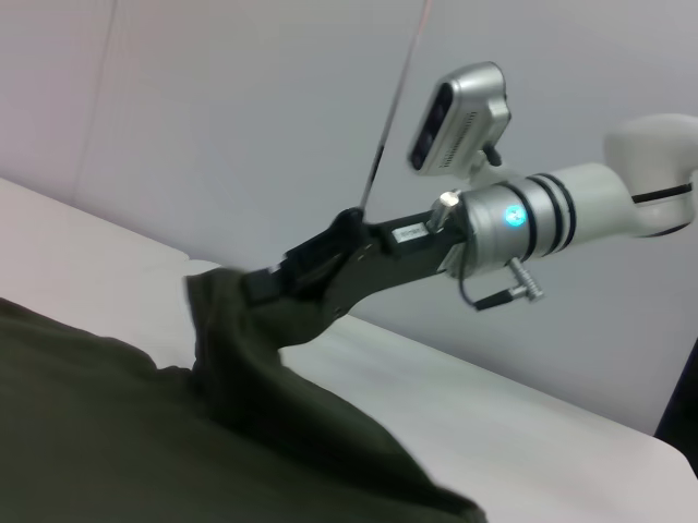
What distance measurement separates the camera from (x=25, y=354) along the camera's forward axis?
0.447 metres

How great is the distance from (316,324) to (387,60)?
0.405 m

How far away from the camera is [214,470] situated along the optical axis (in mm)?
384

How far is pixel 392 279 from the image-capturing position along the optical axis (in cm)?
47.4

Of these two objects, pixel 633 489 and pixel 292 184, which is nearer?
pixel 633 489

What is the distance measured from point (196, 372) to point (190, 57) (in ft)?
1.656

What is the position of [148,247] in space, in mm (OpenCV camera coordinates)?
(-237, -22, 822)

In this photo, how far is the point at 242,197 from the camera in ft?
2.755

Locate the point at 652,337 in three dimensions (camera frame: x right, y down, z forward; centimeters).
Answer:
(34.5, 7.9, 74.4)

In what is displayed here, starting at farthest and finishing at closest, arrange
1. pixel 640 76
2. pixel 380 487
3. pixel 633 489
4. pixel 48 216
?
pixel 48 216
pixel 640 76
pixel 633 489
pixel 380 487

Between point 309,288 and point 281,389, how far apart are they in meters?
0.073

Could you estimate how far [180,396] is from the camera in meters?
0.445

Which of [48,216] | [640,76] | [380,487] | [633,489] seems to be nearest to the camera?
[380,487]

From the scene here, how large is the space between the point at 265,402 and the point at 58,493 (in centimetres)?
13.6

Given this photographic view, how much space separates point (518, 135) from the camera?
737 millimetres

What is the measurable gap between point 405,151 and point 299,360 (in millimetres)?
295

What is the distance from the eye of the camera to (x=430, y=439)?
0.535m

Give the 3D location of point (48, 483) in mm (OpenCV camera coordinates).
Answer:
(-144, 107, 331)

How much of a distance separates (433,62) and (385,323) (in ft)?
1.012

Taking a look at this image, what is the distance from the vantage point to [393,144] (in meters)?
0.777

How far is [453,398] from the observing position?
64.3 cm

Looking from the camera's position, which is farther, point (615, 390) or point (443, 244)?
point (615, 390)

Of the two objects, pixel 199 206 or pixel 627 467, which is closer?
pixel 627 467
